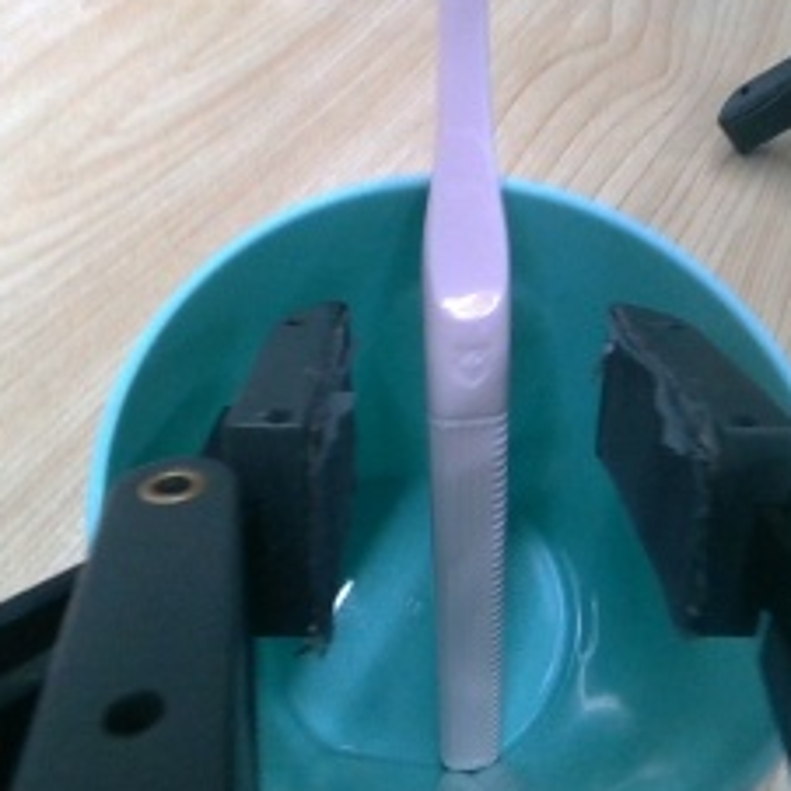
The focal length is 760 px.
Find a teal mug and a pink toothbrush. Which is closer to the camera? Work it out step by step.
Teal mug: pixel (603, 684), depth ~ 15.2 cm
Pink toothbrush: pixel (470, 309), depth ~ 10.4 cm
Depths: 10.4 < 15.2
Closer: pink toothbrush
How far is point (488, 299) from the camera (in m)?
0.10
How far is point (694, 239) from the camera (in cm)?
23.8
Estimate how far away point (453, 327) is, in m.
0.10
